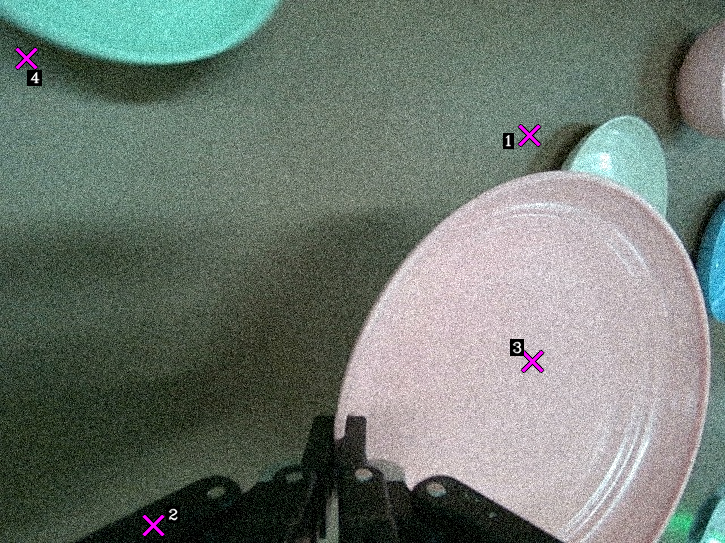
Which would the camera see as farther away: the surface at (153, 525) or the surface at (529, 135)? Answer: surface at (529, 135)
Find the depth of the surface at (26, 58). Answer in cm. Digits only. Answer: 18.9
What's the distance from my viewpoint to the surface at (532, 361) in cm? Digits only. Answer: 19.2
